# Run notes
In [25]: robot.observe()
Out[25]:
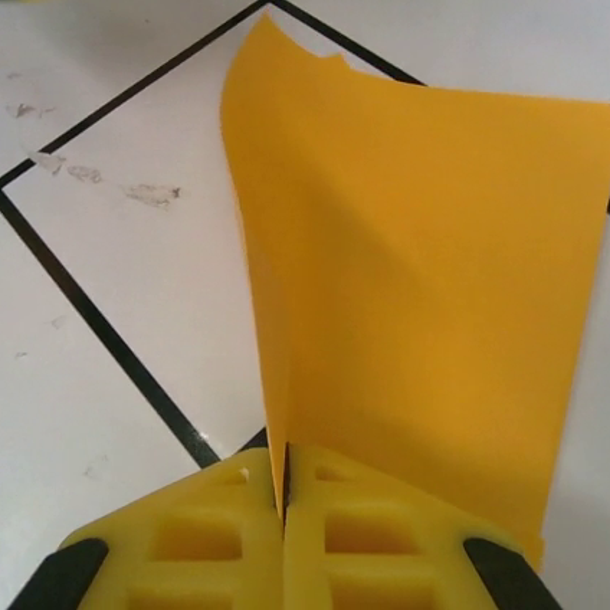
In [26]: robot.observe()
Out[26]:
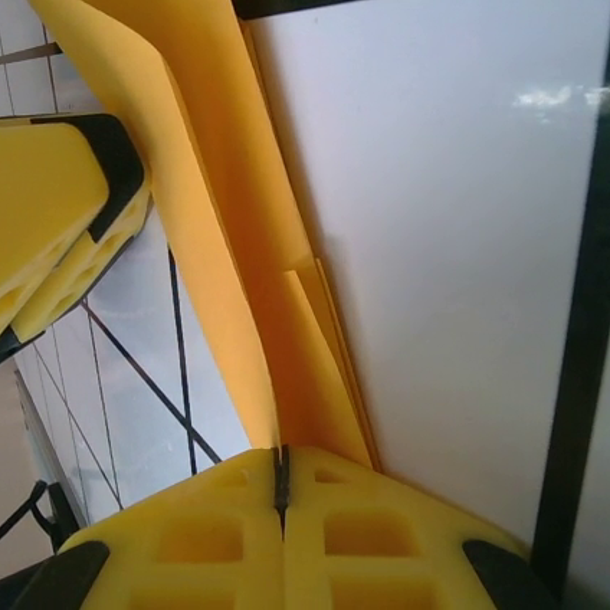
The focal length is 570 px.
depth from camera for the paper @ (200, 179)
About 9.0 cm.
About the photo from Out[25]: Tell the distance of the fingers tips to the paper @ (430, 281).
About 5.1 cm.
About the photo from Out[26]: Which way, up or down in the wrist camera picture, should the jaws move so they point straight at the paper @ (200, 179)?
Up.
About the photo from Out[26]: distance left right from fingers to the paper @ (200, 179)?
Left: 1.3 cm.
